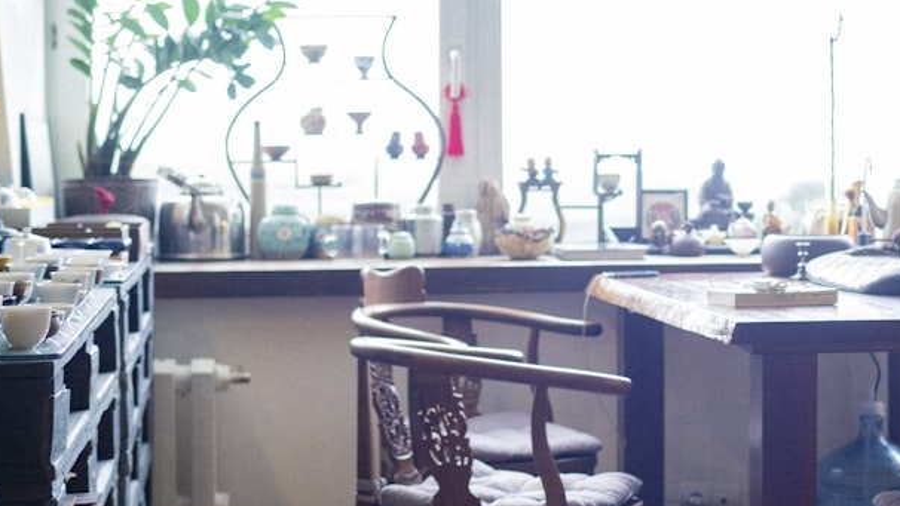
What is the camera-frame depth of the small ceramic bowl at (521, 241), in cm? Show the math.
Opposite edges: (496, 241), (553, 243)
Physical size across the view ~ 15.6 cm
Apparent size = sqrt((553 - 496)**2 + (243 - 241)**2) = 57 px
Focal length ~ 1630 px
Depth = focal length * physical size / apparent size = 1630 * 15.6 / 57 = 446.1 cm
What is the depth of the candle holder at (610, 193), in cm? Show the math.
Opposite edges: (616, 152), (618, 241)
Physical size across the view ~ 26.0 cm
Apparent size = sqrt((618 - 616)**2 + (241 - 152)**2) = 89 px
Depth = focal length * physical size / apparent size = 1630 * 26.0 / 89 = 476.2 cm
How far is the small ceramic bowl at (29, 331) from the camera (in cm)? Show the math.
Opposite edges: (1, 325), (51, 325)
Physical size across the view ~ 6.3 cm
Apparent size = 51 - 1 = 50 px
Depth = focal length * physical size / apparent size = 1630 * 6.3 / 50 = 205.4 cm
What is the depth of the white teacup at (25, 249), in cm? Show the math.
Opposite edges: (5, 250), (51, 245)
Physical size across the view ~ 7.7 cm
Apparent size = sqrt((51 - 5)**2 + (250 - 245)**2) = 46 px
Depth = focal length * physical size / apparent size = 1630 * 7.7 / 46 = 272.8 cm
